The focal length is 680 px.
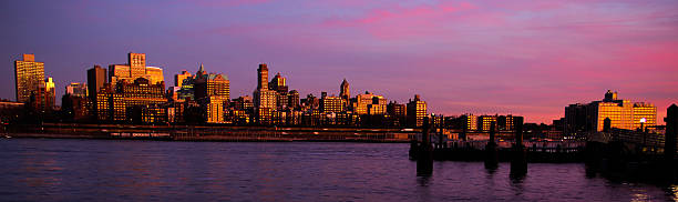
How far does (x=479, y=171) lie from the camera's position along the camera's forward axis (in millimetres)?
73188

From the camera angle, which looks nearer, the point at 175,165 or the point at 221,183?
the point at 221,183

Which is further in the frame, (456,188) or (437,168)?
(437,168)

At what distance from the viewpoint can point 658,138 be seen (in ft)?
234

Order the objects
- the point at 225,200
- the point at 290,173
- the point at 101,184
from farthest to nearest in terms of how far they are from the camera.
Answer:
the point at 290,173 > the point at 101,184 > the point at 225,200

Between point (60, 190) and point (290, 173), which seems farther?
point (290, 173)

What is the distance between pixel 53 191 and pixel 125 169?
21.0 metres

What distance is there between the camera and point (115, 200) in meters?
46.4

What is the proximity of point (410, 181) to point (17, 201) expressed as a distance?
32476mm

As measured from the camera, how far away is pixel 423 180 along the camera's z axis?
62.4 m

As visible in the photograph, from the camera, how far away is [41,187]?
2117 inches

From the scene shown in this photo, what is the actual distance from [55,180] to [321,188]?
23.7 meters

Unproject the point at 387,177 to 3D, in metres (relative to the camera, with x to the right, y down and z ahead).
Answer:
(4.75, 7.48, 66.75)

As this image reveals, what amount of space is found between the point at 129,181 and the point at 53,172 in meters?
13.1

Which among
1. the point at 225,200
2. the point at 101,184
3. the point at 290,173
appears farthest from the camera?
the point at 290,173

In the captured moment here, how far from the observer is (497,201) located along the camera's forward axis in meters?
48.1

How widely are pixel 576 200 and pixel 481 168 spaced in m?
28.6

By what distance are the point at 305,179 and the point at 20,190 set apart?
24106mm

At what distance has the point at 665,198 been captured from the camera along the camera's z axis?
4903 centimetres

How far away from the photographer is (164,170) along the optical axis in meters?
71.2

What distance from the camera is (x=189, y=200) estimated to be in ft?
153

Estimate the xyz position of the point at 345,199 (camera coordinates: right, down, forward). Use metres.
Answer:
(0.43, 6.95, 47.97)

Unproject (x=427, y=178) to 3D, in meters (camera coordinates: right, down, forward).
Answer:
(8.35, 7.30, 64.12)
